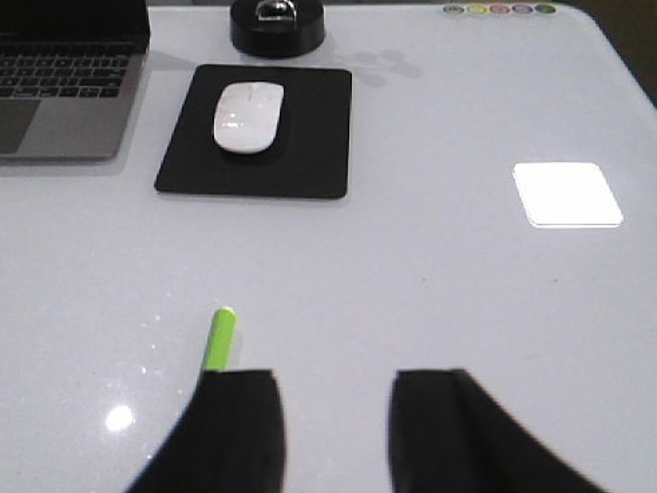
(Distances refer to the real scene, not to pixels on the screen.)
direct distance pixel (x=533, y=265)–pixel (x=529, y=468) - 437 millimetres.
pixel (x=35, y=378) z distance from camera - 427 millimetres.
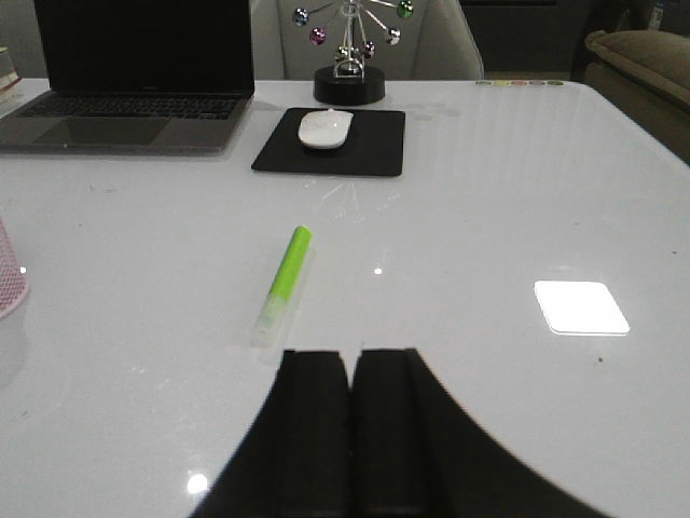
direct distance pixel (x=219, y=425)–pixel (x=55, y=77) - 689 millimetres.
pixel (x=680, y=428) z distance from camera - 294 millimetres.
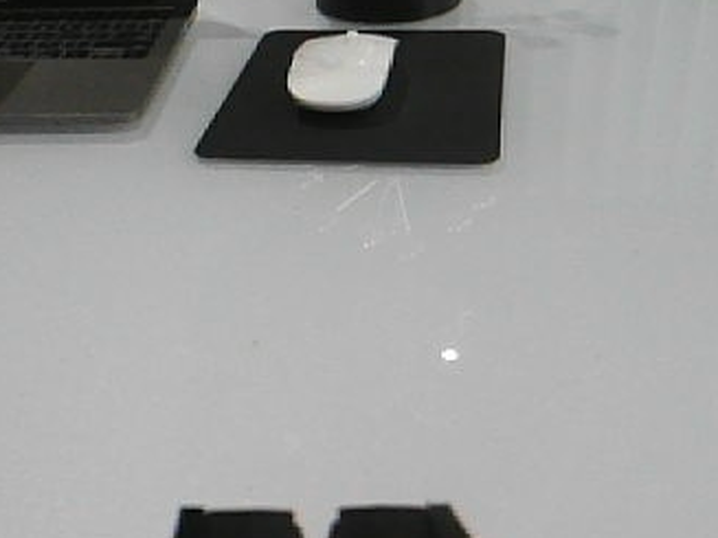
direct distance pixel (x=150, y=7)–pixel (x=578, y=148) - 356 millimetres.
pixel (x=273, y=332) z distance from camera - 437 millimetres.
